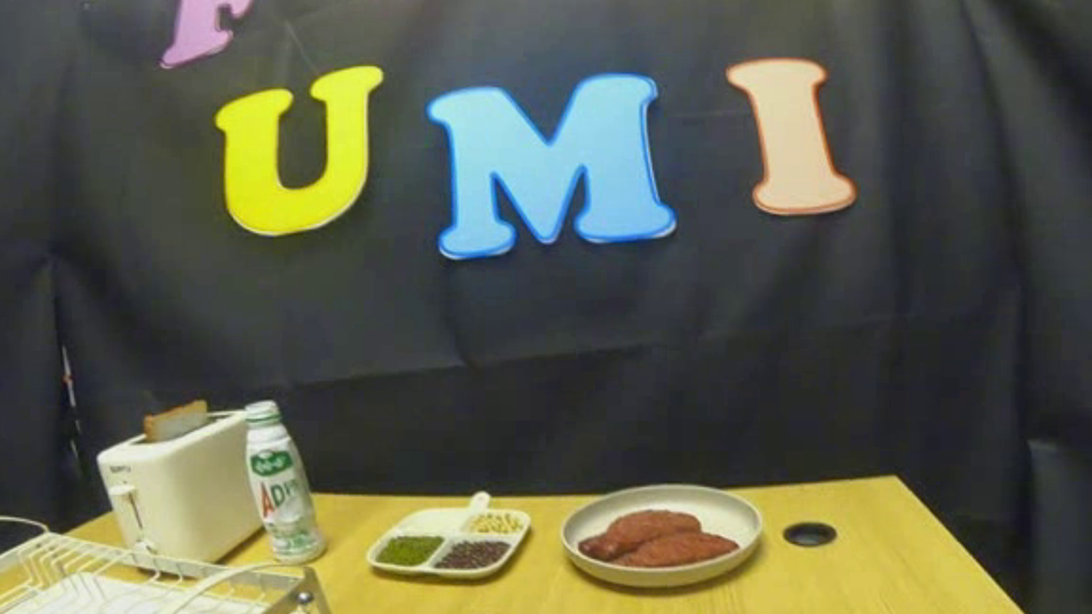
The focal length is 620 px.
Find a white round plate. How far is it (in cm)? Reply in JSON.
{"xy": [732, 520], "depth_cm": 61.7}
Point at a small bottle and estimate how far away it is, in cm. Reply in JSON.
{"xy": [277, 476], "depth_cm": 57.5}
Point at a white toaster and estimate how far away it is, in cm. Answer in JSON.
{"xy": [175, 482], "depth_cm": 53.3}
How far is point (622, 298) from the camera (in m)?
0.86
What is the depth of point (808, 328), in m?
0.85
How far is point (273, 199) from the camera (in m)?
0.82
